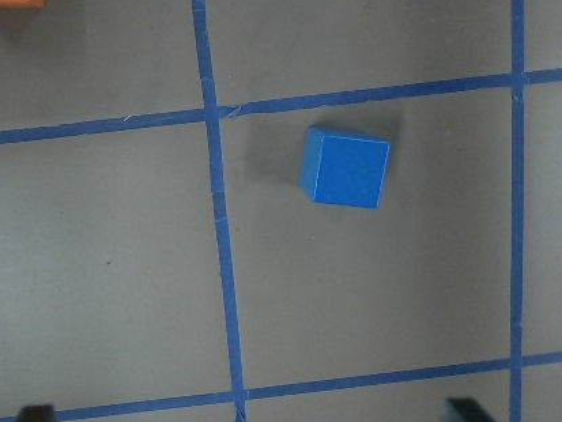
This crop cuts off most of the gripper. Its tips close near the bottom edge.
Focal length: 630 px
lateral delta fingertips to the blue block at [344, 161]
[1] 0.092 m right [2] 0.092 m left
1
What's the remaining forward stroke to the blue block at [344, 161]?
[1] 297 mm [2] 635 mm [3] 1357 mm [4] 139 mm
1
